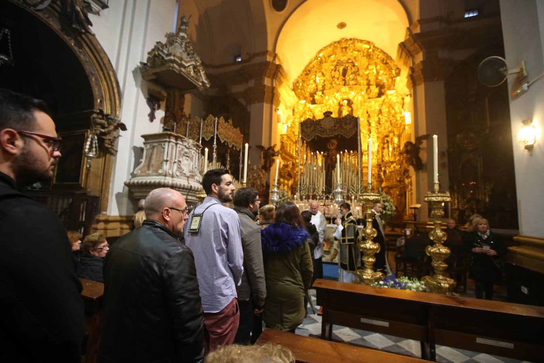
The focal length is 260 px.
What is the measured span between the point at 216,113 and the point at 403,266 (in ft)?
30.8

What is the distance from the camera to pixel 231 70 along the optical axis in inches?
485

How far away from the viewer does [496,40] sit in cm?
869

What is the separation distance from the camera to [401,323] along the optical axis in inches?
101

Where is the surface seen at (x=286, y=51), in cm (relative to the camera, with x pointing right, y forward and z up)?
(76, 1343, 668)

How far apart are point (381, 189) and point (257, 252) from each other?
10999 mm

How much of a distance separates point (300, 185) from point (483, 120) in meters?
6.31

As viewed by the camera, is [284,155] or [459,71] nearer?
[459,71]

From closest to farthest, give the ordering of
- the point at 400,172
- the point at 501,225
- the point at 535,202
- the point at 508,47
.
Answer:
the point at 535,202 < the point at 508,47 < the point at 501,225 < the point at 400,172

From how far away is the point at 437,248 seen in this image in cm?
251

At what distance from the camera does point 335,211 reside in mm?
7883

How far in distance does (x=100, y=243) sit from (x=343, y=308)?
8.85 ft

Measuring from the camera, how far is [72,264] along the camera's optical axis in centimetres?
85

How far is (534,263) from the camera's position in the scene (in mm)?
3398

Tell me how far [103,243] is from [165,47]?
164 inches

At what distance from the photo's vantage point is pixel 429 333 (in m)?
2.39

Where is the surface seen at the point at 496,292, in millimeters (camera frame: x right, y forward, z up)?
(4721, 5500, -2329)

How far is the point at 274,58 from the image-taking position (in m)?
11.7

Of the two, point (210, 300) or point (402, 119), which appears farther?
point (402, 119)

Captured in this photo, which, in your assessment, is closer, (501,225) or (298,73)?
(501,225)

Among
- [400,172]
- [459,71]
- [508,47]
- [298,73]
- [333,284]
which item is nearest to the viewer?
[333,284]

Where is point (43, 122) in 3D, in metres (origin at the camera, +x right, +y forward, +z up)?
(-0.83, 0.95, 0.22)

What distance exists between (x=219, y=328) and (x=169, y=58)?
496 centimetres
